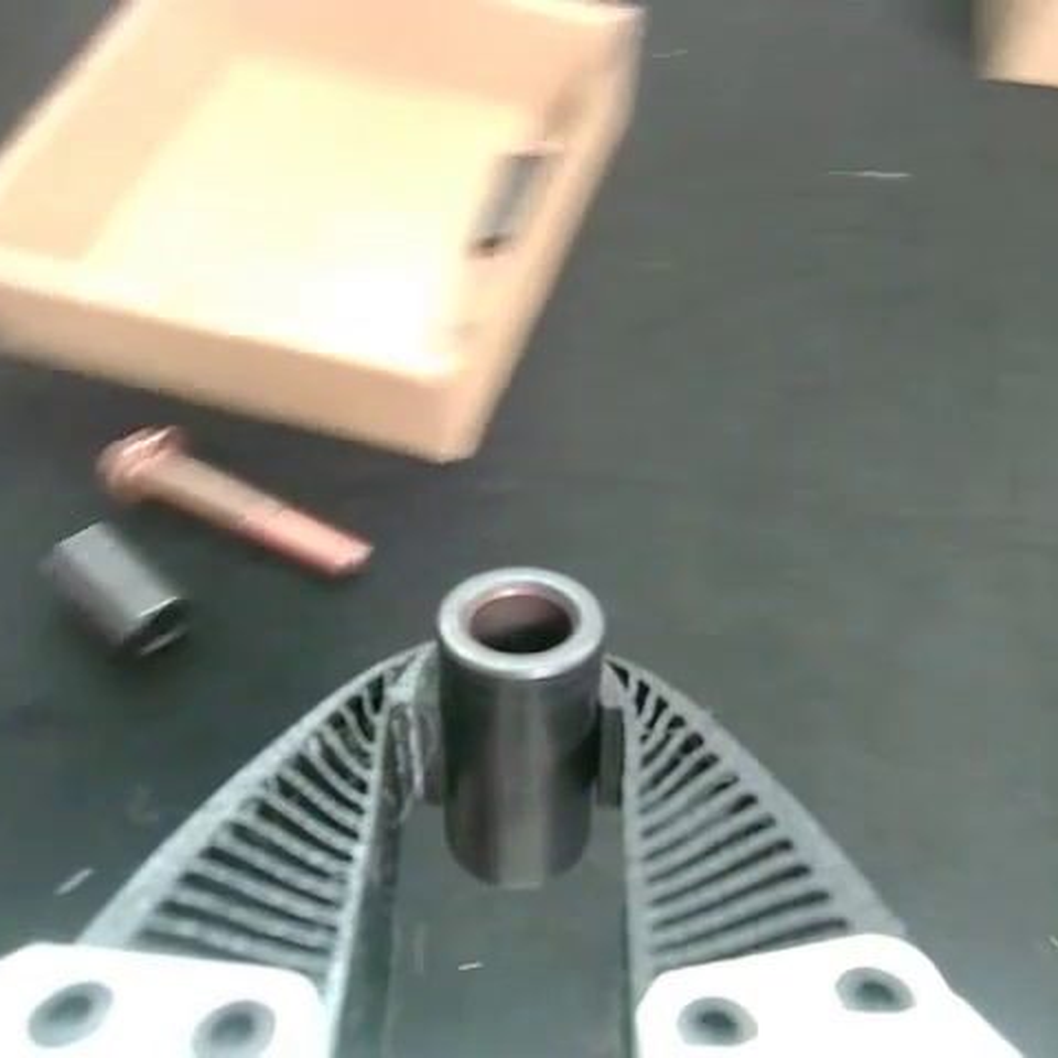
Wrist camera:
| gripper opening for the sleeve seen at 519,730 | 18mm. |
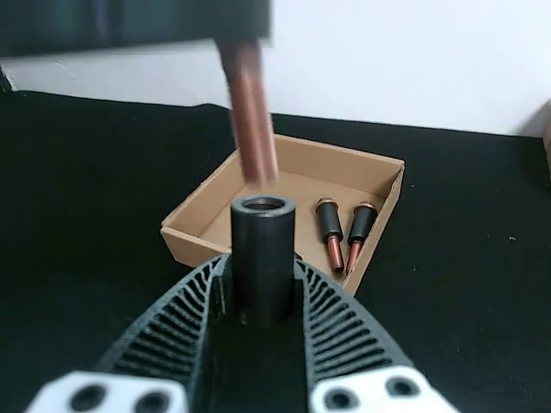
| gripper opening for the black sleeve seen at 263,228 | 19mm. |
